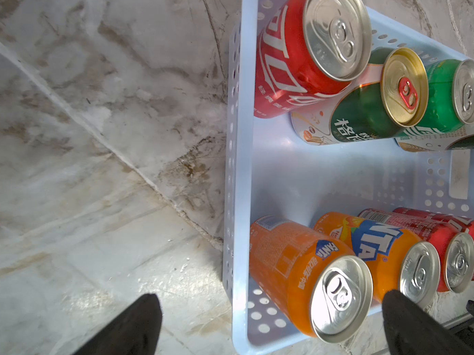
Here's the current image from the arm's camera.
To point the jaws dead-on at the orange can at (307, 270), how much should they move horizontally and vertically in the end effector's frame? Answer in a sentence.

To line the gripper up with the orange can at (307, 270) in its own frame, it should move 2.4 centimetres to the right and 3.1 centimetres down.

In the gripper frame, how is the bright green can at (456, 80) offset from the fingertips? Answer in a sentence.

The fingertips will meet the bright green can at (456, 80) after a gripper-frame move of 16.2 centimetres to the right, 6.6 centimetres up and 15.1 centimetres forward.

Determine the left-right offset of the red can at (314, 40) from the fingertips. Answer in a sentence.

I need to move sideways to line up with the red can at (314, 40), and the move is 2.5 centimetres to the right.

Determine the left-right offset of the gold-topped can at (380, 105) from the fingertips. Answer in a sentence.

I need to move sideways to line up with the gold-topped can at (380, 105), and the move is 7.8 centimetres to the right.

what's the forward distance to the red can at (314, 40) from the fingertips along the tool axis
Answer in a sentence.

The forward offset of the red can at (314, 40) from the gripper's fingertips along the tool axis is 8.8 centimetres.

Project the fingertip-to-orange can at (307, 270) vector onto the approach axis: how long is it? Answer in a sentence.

Along the tool axis, the orange can at (307, 270) sits beyond the tool tip by 4.4 centimetres.

